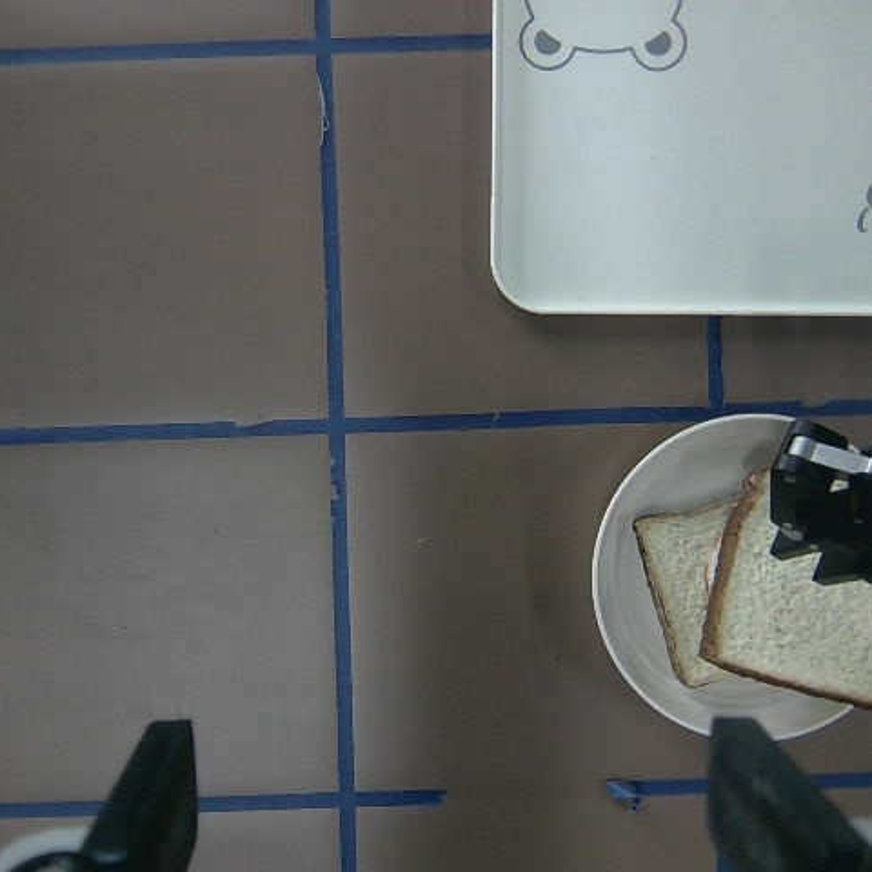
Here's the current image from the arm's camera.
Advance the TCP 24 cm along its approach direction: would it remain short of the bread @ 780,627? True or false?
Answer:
True.
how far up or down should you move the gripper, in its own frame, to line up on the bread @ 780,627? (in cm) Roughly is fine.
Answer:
Down: 9 cm.
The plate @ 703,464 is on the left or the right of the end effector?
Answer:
Right.
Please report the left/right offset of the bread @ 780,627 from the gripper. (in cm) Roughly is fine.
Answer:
Right: 21 cm.
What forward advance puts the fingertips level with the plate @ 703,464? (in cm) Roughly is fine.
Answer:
37 cm.
